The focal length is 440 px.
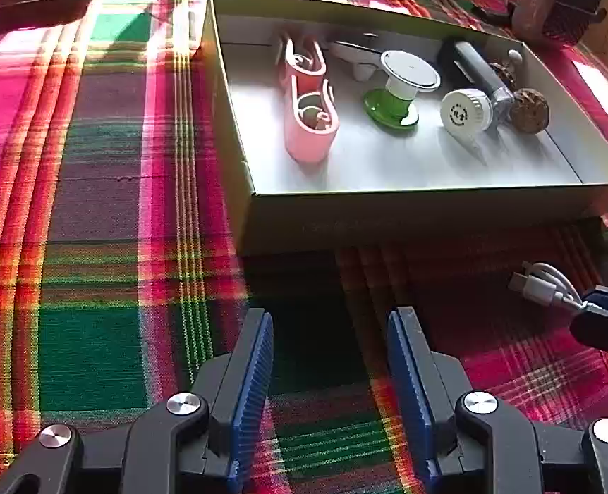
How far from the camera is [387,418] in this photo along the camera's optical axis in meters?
0.142

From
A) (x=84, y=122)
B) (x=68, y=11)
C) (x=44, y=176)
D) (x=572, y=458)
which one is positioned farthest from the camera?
(x=68, y=11)

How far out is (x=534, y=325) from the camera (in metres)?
0.178

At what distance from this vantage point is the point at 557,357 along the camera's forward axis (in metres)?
0.171

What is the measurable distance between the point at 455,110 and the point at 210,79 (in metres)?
0.136

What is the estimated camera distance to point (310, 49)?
223 millimetres

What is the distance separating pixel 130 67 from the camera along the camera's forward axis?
0.672 ft

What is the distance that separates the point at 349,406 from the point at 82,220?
0.393 feet

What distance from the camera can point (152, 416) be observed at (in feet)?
0.253

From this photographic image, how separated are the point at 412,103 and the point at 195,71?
126 millimetres

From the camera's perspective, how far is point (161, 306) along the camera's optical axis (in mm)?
144

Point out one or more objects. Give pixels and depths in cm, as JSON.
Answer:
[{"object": "plaid cloth", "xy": [47, 225], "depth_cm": 14.7}]

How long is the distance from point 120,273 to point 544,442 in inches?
5.46

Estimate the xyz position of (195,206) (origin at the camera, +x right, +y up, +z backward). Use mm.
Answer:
(-43, 16, -170)

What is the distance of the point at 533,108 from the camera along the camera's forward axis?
9.64 inches

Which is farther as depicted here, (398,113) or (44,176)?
(398,113)

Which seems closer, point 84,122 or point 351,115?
point 84,122

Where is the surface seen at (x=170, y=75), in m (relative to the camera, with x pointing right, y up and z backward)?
(-0.072, 0.089, -0.209)
